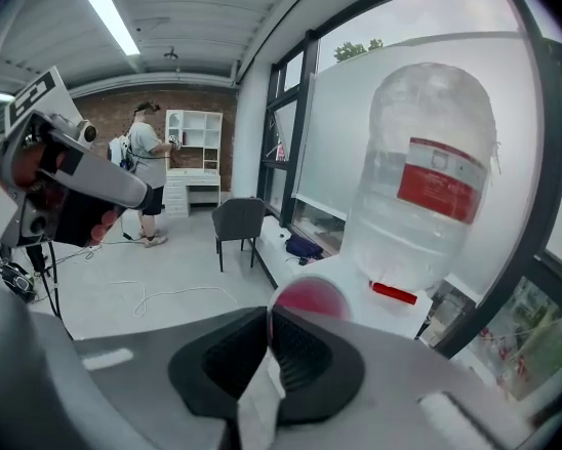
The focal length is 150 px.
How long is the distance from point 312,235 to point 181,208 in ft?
7.509

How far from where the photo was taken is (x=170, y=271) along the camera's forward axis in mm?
1304

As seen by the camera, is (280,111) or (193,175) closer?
(280,111)

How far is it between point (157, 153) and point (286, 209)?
1630 millimetres

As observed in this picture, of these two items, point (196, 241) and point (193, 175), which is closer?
point (196, 241)

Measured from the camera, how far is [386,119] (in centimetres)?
22.0

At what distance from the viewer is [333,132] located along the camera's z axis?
1116mm

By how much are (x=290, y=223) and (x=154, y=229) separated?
1.716 m

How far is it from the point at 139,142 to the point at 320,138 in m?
1.839

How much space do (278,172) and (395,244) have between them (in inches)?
83.87

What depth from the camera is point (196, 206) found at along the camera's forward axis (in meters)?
2.896

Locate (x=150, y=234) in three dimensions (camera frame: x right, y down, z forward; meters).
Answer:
(-1.628, 0.106, 1.572)

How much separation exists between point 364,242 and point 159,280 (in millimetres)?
1633

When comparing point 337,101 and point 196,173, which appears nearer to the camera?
point 337,101

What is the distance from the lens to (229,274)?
1463 millimetres

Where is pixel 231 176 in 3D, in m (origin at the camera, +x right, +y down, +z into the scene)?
(-1.024, -1.010, 3.066)

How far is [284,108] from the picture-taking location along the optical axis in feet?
5.852

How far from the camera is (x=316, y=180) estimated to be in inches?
53.39

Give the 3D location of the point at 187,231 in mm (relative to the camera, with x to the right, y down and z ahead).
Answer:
(-1392, 86, 2079)

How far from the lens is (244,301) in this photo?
3.918 ft

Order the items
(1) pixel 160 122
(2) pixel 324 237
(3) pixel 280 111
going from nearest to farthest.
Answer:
(2) pixel 324 237, (3) pixel 280 111, (1) pixel 160 122

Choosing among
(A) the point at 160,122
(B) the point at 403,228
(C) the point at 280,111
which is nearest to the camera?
(B) the point at 403,228

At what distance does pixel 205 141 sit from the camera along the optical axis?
247.5 cm
